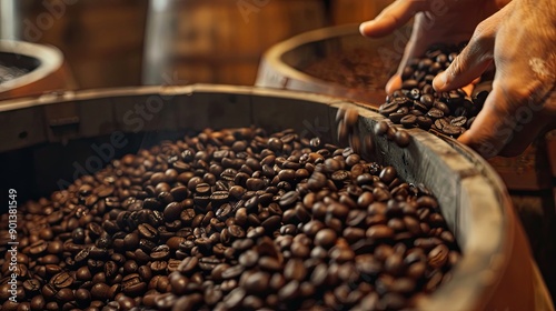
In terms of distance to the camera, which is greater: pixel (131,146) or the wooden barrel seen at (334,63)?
wooden barrel seen at (334,63)
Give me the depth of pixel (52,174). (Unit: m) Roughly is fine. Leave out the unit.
0.83
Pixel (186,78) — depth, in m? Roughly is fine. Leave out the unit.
1.25
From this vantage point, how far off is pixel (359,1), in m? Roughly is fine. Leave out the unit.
1.50
